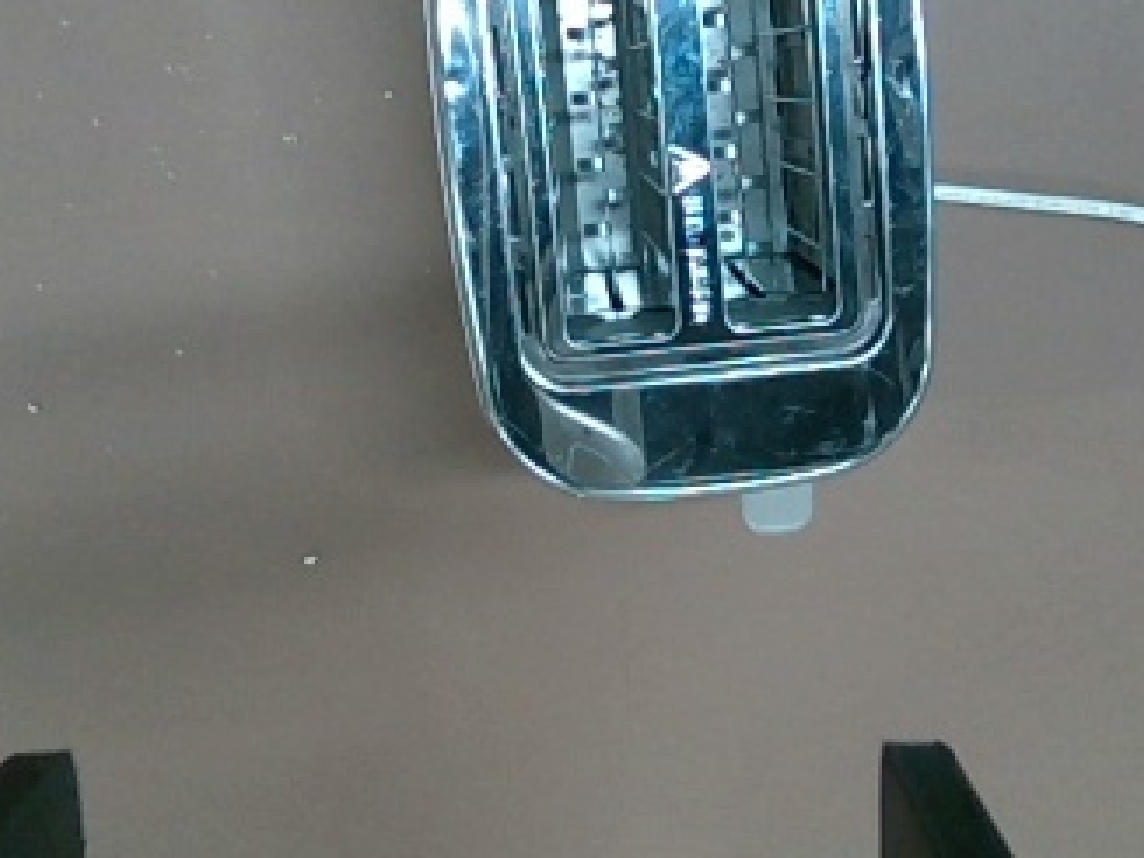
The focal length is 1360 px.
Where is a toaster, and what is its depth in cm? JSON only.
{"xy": [676, 246], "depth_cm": 44.1}
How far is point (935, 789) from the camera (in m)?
0.134
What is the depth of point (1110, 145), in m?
0.609
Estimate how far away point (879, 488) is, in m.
0.633
